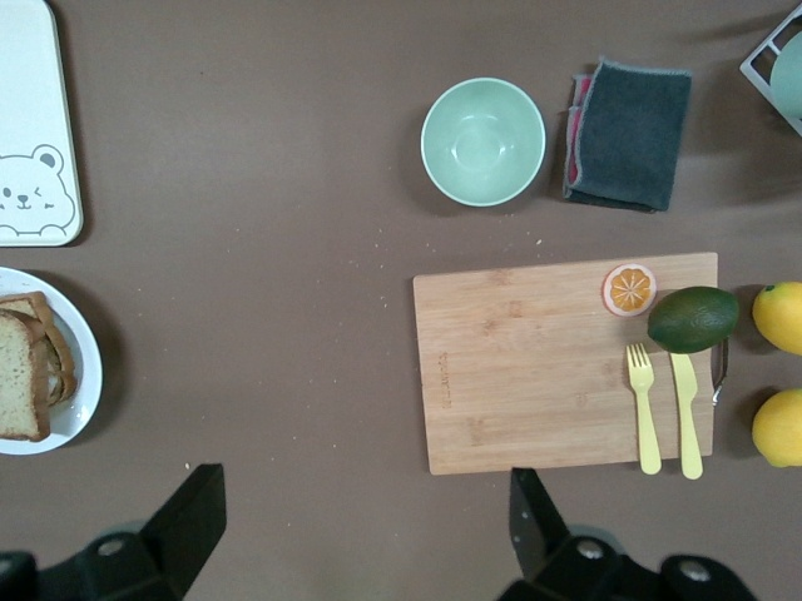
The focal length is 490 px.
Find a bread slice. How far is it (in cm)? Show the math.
Location: (23, 351)
Edges: (25, 314), (25, 440)
Size in pixels = 440 - 314 = 126 px
Actual size ≈ 13.7 cm
Distance from the camera = focal length * actual size / size in pixels = 490 * 13.7 / 126 = 53.3 cm
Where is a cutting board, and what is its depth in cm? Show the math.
Location: (524, 378)
Edges: (565, 265), (580, 465)
Size in pixels = sqrt((580 - 565)^2 + (465 - 265)^2) = 201 px
Actual size ≈ 23.6 cm
Distance from the camera = focal length * actual size / size in pixels = 490 * 23.6 / 201 = 57.5 cm
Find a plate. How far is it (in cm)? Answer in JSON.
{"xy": [70, 416], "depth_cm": 57.4}
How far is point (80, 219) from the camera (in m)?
0.547
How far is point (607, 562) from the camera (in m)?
0.100
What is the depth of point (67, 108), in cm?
52.7
